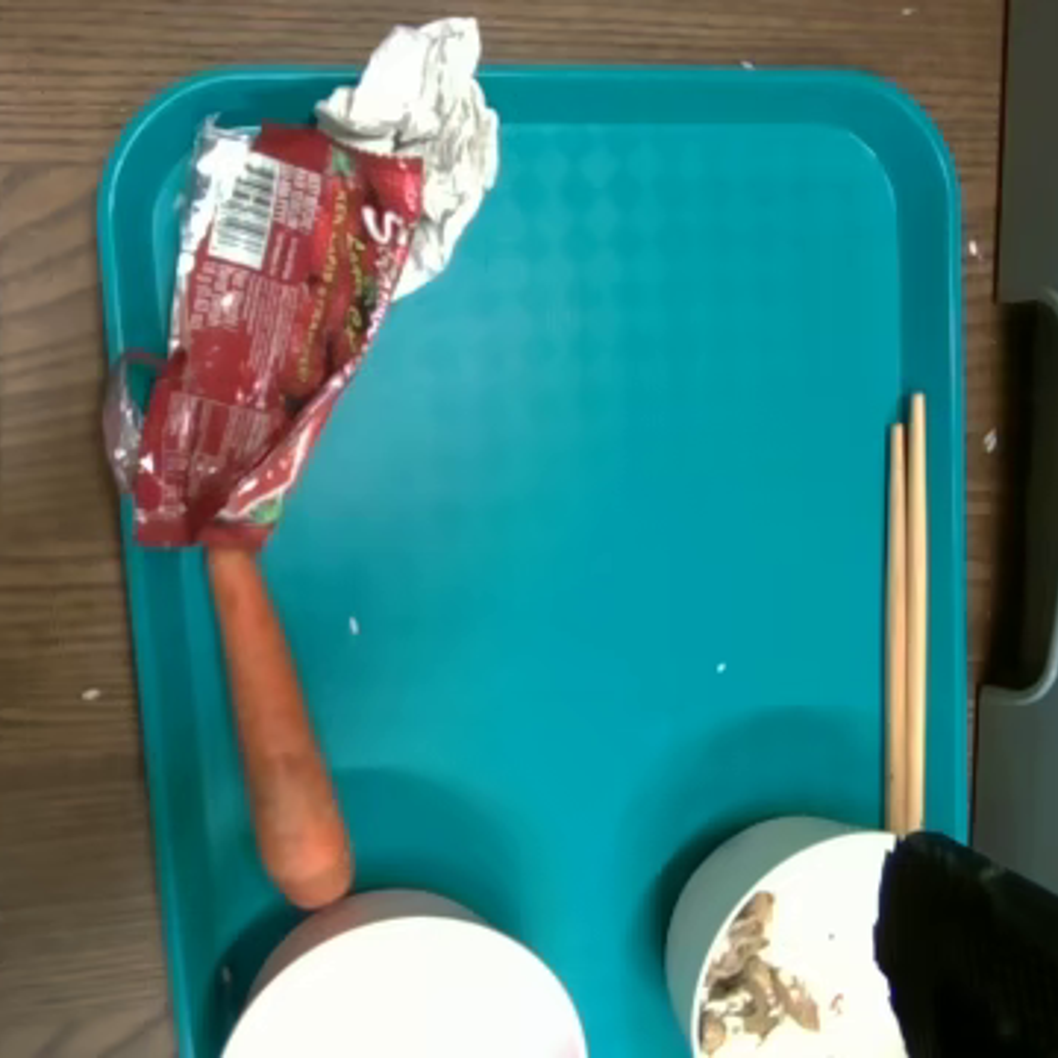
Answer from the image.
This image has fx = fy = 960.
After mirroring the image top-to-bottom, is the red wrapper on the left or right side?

left

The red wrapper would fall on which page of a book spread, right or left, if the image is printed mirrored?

right

